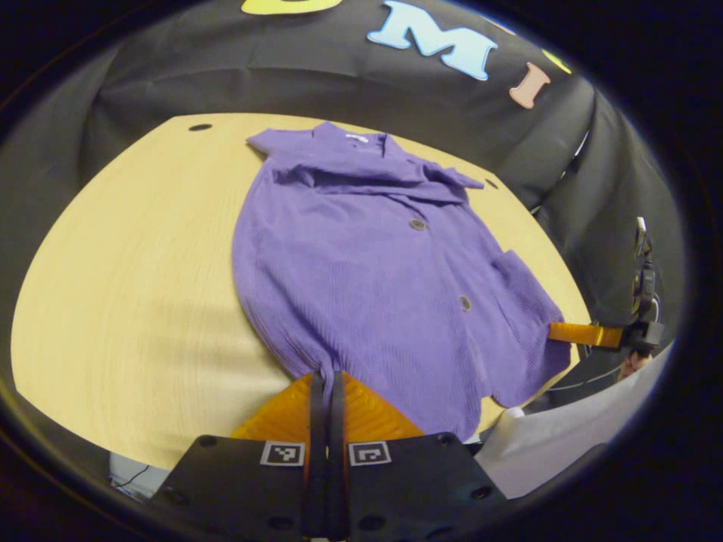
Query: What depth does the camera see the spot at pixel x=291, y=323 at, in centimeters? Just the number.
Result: 16.8
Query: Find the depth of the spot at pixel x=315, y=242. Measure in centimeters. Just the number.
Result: 23.2
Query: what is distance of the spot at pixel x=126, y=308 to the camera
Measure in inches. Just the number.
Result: 5.0
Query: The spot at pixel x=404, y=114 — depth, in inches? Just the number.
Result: 22.5
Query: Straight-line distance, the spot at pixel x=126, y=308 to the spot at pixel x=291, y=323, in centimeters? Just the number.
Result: 15.1
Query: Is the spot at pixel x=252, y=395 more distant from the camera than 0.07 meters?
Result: Yes.
